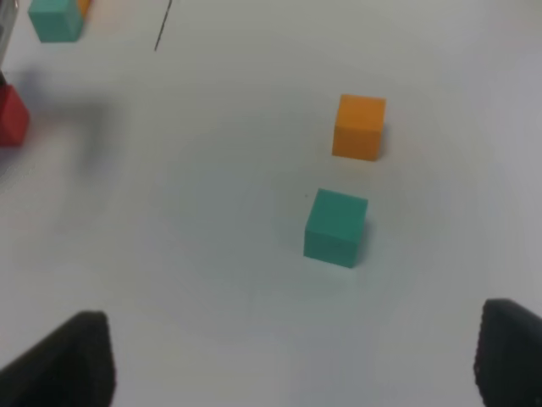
Picture a shutter sliding up over the image from the bottom. Which gets covered first: the red block at pixel (13, 112) or the teal cube at pixel (334, 231)?
Answer:
The teal cube.
Looking at the front of a transparency of this image, is the teal cube at pixel (334, 231) on the left or right of the red block at pixel (13, 112)?
Answer:
Right.
If you spun the picture half a turn, which of the teal cube at pixel (334, 231) or the red block at pixel (13, 112) would sit lower in the frame?
Answer:
The red block.
Is pulling the orange block at pixel (360, 114) to the right in the photo a way to move it away from the red block at pixel (13, 112)?
Answer:
Yes.
